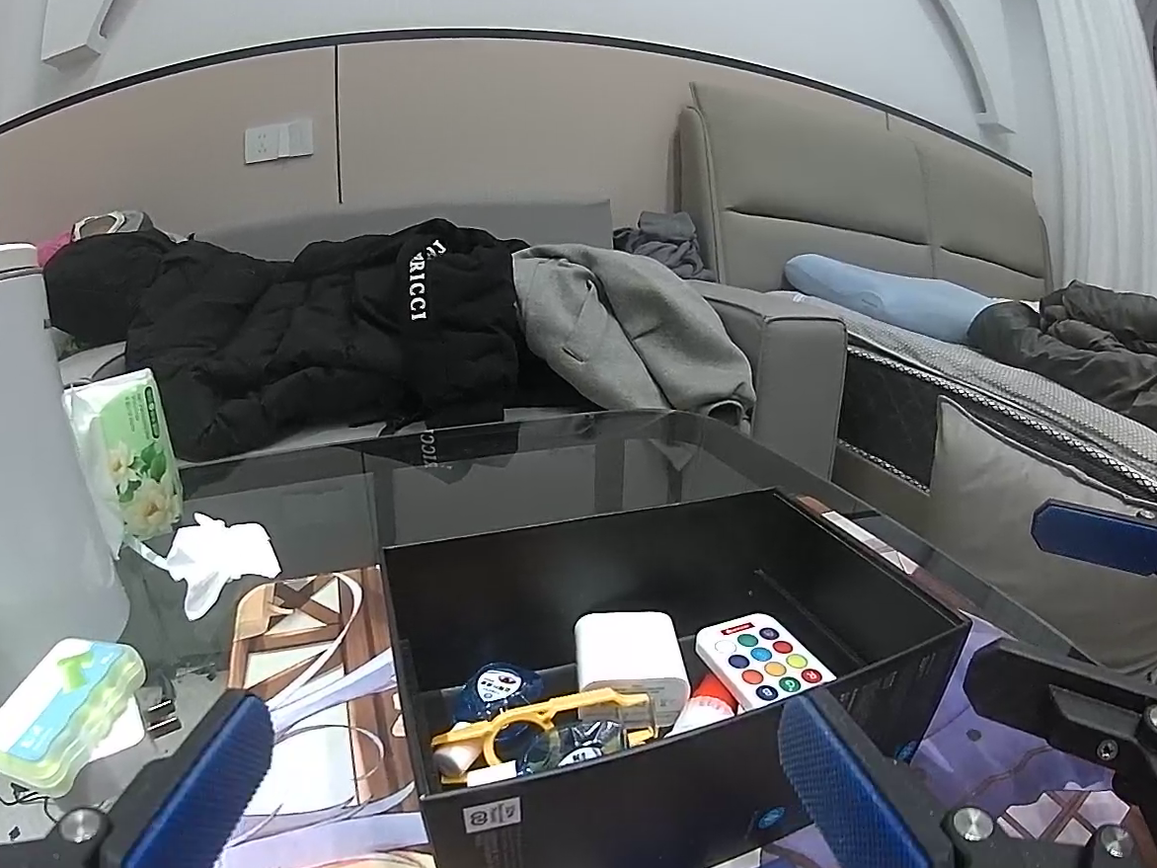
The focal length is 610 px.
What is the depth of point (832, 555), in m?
0.221
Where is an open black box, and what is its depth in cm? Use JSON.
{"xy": [690, 810], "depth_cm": 14.4}
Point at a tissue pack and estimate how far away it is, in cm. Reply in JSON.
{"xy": [132, 447], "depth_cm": 35.5}
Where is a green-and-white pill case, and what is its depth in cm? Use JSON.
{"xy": [63, 716], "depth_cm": 17.4}
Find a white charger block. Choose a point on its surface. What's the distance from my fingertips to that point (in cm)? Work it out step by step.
Where the fingertips would meet: pixel (525, 675), depth ≈ 13.1 cm
White charger block: pixel (623, 652), depth ≈ 22.9 cm
Forward = object depth - fingertip depth = 22.9 - 13.1 = 9.8 cm
Right of the fingertips ≈ 3.8 cm
Down from the fingertips ≈ 1.7 cm
Distance = √(forward² + right² + down²) = √(9.8² + 3.8² + 1.7²) = 10.6 cm
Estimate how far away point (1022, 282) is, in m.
1.664
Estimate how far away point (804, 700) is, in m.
0.102
